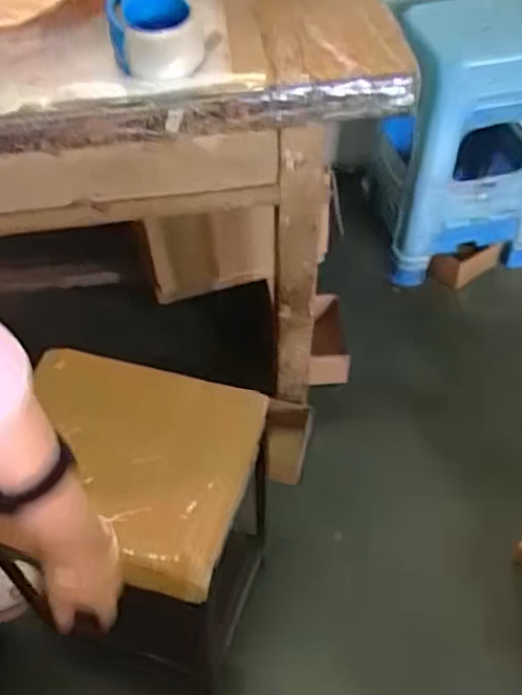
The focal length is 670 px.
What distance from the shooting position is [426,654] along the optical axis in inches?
46.87

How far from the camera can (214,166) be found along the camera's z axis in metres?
0.88

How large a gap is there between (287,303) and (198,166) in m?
0.32

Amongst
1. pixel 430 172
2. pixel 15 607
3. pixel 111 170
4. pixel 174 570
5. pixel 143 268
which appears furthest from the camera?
pixel 430 172

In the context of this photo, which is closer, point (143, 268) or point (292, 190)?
point (292, 190)

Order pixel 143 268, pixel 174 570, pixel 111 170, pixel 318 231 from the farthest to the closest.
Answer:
pixel 143 268 > pixel 318 231 > pixel 111 170 > pixel 174 570

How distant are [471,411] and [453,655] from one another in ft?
1.66

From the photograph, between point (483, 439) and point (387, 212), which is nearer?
point (483, 439)

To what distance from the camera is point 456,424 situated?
4.705 ft

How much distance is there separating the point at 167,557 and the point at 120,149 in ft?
1.58

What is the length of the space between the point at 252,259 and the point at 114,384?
0.51 m

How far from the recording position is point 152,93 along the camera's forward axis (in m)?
0.78

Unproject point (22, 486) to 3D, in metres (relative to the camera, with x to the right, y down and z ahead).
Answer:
(-0.158, 0.093, 0.436)

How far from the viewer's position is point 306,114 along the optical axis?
80.5 centimetres

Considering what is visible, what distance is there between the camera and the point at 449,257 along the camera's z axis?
1505mm

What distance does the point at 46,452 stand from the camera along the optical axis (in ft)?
1.43

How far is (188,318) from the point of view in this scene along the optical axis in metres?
1.51

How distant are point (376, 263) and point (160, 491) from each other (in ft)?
3.12

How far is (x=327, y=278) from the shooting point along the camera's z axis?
5.290ft

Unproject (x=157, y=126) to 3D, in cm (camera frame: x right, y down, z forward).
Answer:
(-11.8, -25.1, 77.5)

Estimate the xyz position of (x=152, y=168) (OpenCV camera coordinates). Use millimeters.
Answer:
(-138, -225, 857)

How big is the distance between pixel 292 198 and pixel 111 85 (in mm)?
282

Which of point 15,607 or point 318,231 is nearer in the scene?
point 318,231
